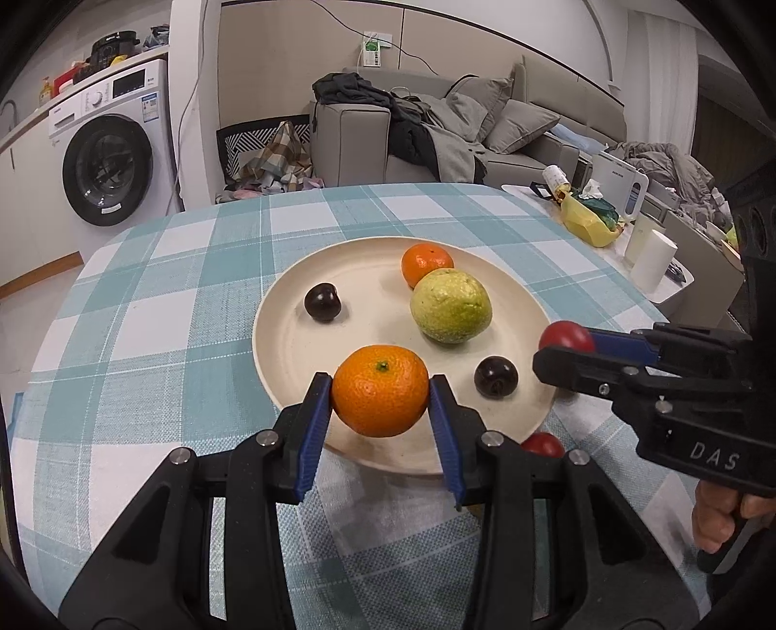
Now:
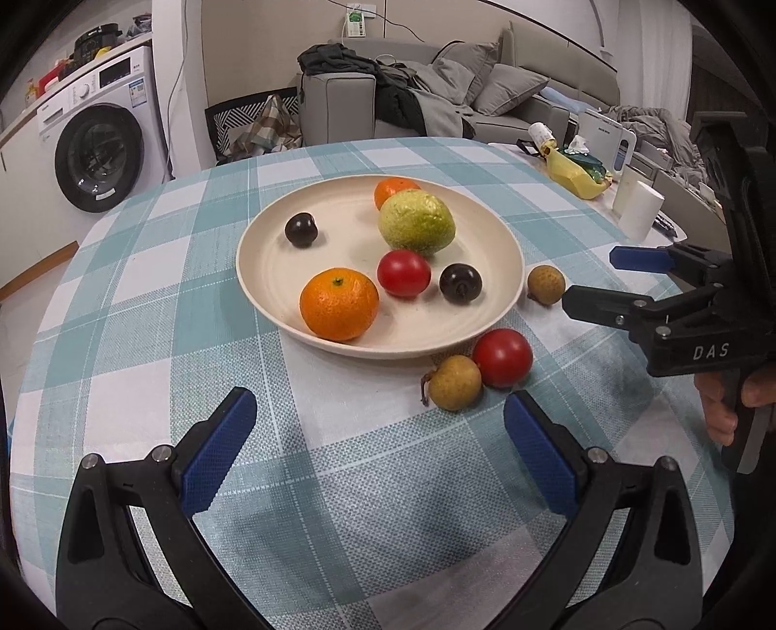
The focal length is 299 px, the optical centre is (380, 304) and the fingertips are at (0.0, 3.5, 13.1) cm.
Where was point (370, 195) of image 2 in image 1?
[396, 260]
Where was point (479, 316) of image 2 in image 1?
[518, 419]
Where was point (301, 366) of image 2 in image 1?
[329, 471]
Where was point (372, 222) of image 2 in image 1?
[398, 293]
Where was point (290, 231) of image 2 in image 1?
[310, 304]
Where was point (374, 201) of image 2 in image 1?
[401, 269]
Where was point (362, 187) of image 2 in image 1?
[387, 250]
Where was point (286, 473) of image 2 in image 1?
[317, 578]
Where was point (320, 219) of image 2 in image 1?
[343, 289]
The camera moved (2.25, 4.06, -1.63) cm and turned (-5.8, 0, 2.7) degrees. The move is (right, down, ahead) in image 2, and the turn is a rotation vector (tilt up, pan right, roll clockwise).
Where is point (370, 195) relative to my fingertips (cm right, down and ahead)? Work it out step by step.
Same point in image 1: (396, 260)
Lens distortion: too large to triangulate
Depth by eye ≈ 29.9 cm
Right of the camera ≈ -1.0 cm
Down from the camera ≈ -11.5 cm
From the fingertips = (right, down, depth) − fingertips = (-1.0, -11.5, 29.9) − (0.0, 3.5, 13.1) = (-1.0, -15.0, 16.8) cm
Between the fingers? no
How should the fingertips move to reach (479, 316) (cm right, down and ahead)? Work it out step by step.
Same point in image 1: (518, 419)
Lens distortion: too large to triangulate
Depth by eye ≈ 19.7 cm
Right of the camera ≈ 6.8 cm
Down from the camera ≈ 0.8 cm
From the fingertips = (right, down, depth) − fingertips = (6.8, 0.8, 19.7) − (0.0, 3.5, 13.1) = (6.8, -2.7, 6.6) cm
Between the fingers? no
